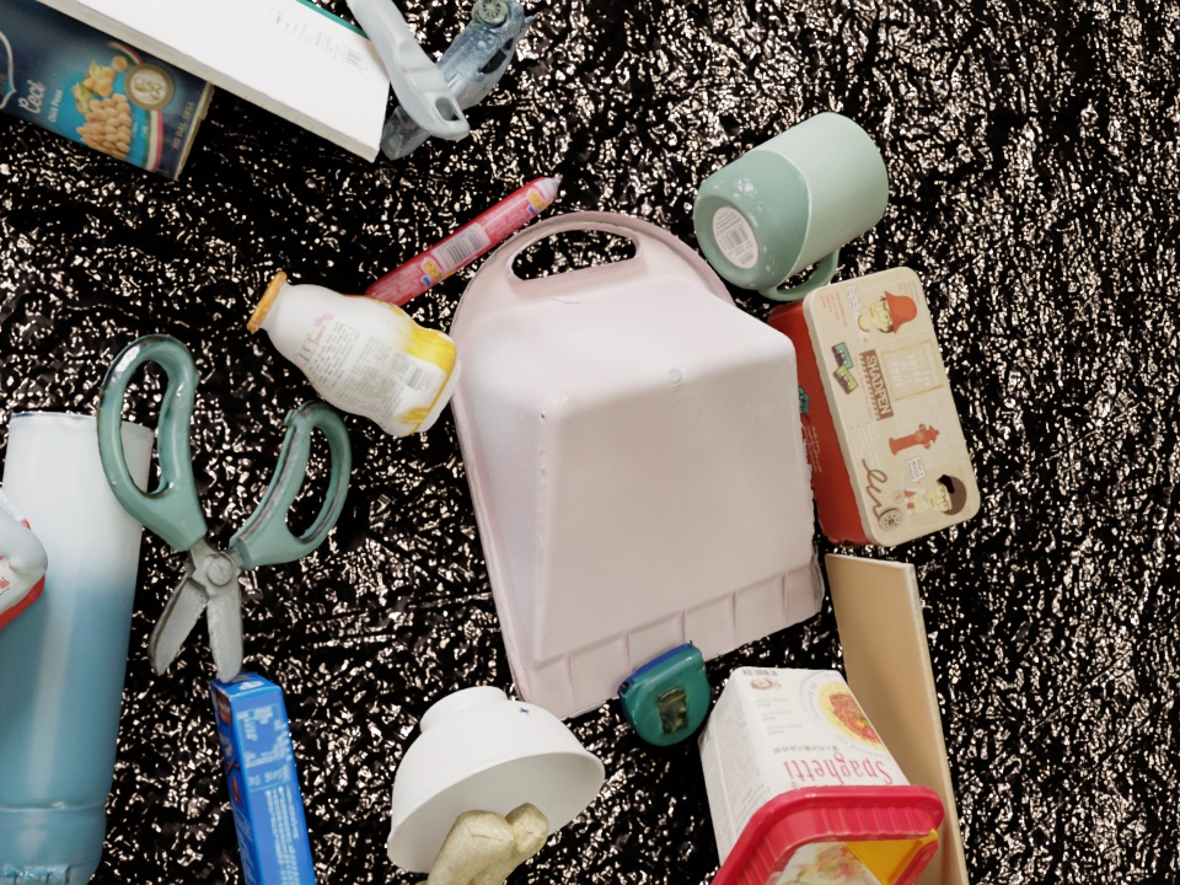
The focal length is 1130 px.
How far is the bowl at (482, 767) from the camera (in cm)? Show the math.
Opposite edges: (395, 778), (604, 778)
Real size ≈ 11.3 cm
Apparent size = 604 - 395 = 209 px
Distance = focal length * real size / apparent size = 1130 * 11.3 / 209 = 61.1 cm
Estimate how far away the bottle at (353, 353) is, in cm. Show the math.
Opposite edges: (258, 302), (449, 399)
Real size ≈ 11.5 cm
Apparent size = sqrt((449 - 258)^2 + (399 - 302)^2) = 214 px
Distance = focal length * real size / apparent size = 1130 * 11.5 / 214 = 60.7 cm
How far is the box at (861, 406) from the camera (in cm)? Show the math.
Opposite edges: (843, 280), (908, 540)
Real size ≈ 17.6 cm
Apparent size = sqrt((908 - 843)^2 + (540 - 280)^2) = 268 px
Distance = focal length * real size / apparent size = 1130 * 17.6 / 268 = 74.2 cm
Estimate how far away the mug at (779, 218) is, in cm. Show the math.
Opposite edges: (710, 265), (882, 158)
Real size ≈ 13.2 cm
Apparent size = sqrt((882 - 710)^2 + (265 - 158)^2) = 203 px
Distance = focal length * real size / apparent size = 1130 * 13.2 / 203 = 73.5 cm
